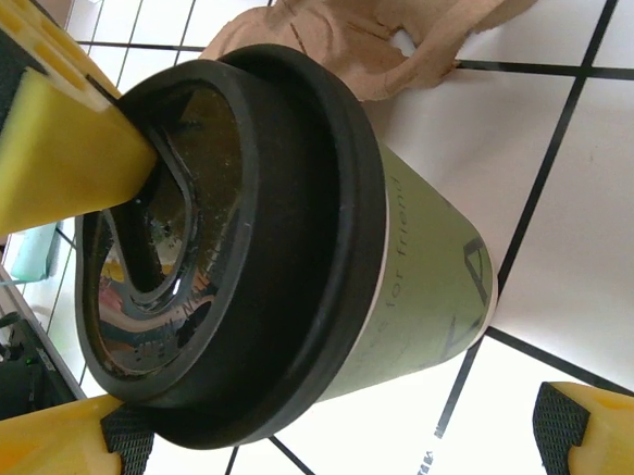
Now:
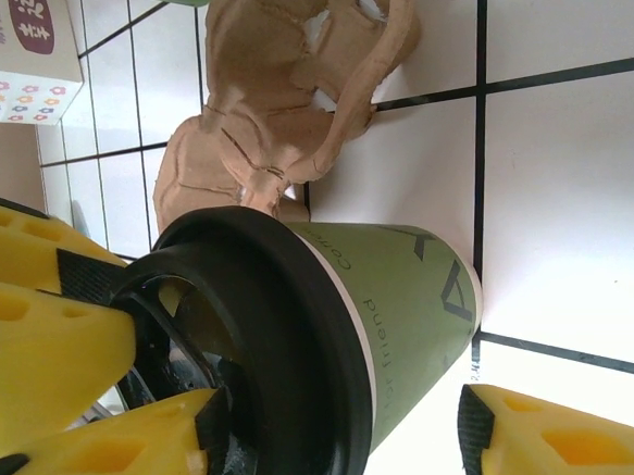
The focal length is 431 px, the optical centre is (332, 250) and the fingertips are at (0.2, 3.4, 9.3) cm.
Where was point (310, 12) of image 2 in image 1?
out of view
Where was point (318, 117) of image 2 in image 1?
[392, 53]
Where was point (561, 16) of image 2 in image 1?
out of view
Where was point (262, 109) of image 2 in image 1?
[342, 18]
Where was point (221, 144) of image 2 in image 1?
[283, 40]
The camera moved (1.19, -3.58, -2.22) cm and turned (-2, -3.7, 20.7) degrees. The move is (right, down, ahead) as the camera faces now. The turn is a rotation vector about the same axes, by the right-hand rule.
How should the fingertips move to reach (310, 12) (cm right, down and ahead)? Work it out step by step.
Same point in image 1: out of view, so can't triangulate
Depth ~ 20.8 cm
Right of the camera = (x - centre x) * depth / focal length = (310 - 332) * 20.8 / 431 = -1.1 cm
Down from the camera = (y - centre y) * depth / focal length = (12 - 250) * 20.8 / 431 = -11.5 cm
Offset = (right, down, depth) - fingertips = (-1.1, -11.5, 20.8) - (0.2, 3.4, 9.3) = (-1.3, -14.9, 11.5) cm
Between the fingers? no
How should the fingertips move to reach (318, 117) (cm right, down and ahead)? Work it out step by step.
Same point in image 1: (392, 53)
Lens distortion: small
Without the rotation = (392, 53) rotated by (2, 3.7, -20.7) degrees = (343, 20)
Shift in y = 20 - 117 = -97 px
Pixels from centre = 20 - 250 = -230 px
Depth = (focal length * move down - pixels from centre * move ahead) / shift = (431 * (-3.58) - (-230) * (-2.22)) / (-97) = (-1542.98 - 510.6) / (-97) = -2053.58 / (-97) = 21.2 cm
Right of the camera = (x - centre x) * depth / focal length = (318 - 332) * 21.2 / 431 = -0.7 cm
Down from the camera = (y - centre y) * depth / focal length = (117 - 250) * 21.2 / 431 = -6.5 cm
Offset = (right, down, depth) - fingertips = (-0.7, -6.5, 21.2) - (0.2, 3.4, 9.3) = (-0.9, -9.9, 11.9) cm
Between the fingers? no
